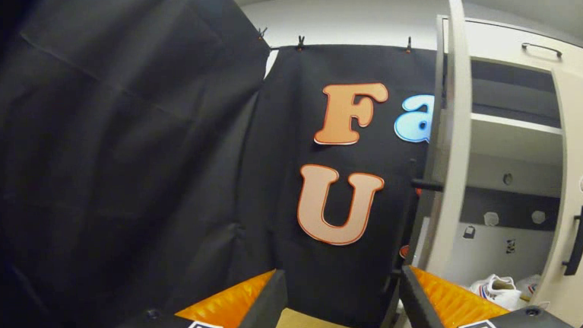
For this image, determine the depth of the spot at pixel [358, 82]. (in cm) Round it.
93 cm

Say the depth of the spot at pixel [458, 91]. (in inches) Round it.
7 in

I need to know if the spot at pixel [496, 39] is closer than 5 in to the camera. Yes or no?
no

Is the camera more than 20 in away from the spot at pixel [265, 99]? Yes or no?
yes

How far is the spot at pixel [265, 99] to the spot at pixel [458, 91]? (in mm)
917 mm

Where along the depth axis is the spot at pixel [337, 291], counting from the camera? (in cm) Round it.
82 cm

